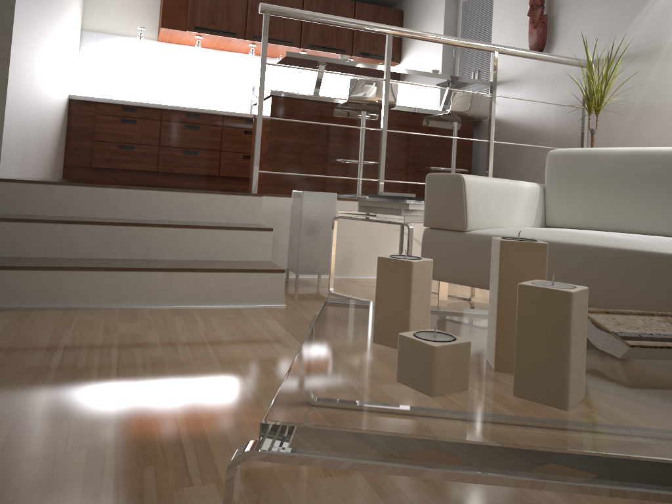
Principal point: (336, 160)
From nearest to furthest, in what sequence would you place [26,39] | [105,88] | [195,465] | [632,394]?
[632,394], [195,465], [26,39], [105,88]

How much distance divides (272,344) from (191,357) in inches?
11.0

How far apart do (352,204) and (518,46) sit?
2.32m

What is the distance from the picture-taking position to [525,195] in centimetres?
234

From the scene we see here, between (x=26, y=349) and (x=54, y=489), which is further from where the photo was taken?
(x=26, y=349)

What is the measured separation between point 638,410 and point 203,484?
66 cm

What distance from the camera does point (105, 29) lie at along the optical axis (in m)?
6.25

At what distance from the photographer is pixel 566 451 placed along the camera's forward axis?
0.55m

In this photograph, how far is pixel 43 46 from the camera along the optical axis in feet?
12.1

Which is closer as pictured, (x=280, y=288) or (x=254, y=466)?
(x=254, y=466)

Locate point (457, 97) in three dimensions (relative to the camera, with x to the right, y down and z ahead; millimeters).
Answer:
(914, -472, 4337)

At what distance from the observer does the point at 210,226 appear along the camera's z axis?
2.53 meters

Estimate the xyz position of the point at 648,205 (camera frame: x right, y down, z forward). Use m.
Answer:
(1.17, 0.17, 2.16)

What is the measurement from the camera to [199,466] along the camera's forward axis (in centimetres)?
99

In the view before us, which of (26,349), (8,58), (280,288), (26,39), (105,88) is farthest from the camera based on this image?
(105,88)

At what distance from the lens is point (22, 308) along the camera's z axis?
204 centimetres

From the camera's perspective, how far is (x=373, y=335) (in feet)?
2.98

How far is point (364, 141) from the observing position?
14.0 ft

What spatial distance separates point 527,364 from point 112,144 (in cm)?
552

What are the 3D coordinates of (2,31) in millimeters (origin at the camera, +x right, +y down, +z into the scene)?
(-1571, -608, 2710)

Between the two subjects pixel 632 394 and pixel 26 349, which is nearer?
pixel 632 394

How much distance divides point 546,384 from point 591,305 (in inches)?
45.1

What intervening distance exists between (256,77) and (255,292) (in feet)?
15.6
